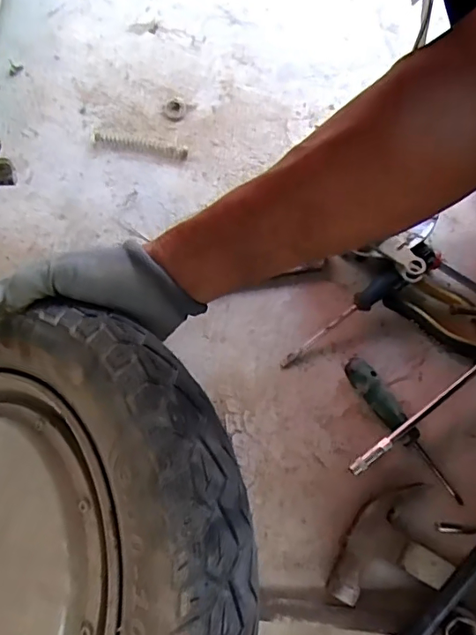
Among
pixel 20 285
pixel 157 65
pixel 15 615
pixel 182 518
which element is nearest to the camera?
pixel 182 518

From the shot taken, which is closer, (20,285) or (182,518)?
(182,518)

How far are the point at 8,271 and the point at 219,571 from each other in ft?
1.42

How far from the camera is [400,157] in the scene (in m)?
0.29

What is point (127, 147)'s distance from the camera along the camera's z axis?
0.60m

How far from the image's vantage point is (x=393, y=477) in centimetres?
49.1

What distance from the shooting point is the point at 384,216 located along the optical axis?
1.058ft

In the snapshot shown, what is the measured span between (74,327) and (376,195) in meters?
0.21

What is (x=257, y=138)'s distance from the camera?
616 mm

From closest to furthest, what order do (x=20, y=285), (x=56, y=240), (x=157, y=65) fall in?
(x=20, y=285) → (x=56, y=240) → (x=157, y=65)

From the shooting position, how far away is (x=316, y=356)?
0.53 meters

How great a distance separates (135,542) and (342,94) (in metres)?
0.59

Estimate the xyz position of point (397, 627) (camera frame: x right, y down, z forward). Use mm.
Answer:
(140, 270, 439)

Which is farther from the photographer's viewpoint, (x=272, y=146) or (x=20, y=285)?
(x=272, y=146)

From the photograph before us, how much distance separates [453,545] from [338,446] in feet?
0.45

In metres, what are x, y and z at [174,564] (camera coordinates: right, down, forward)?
(-0.031, 0.122, 0.250)

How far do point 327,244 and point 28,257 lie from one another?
364 millimetres

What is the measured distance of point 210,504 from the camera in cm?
26.8

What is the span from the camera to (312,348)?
1.740ft

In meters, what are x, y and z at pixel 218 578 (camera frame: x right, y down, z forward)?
(-0.010, 0.132, 0.256)

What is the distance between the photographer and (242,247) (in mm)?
344

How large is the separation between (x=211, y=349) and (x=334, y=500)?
19.2 centimetres
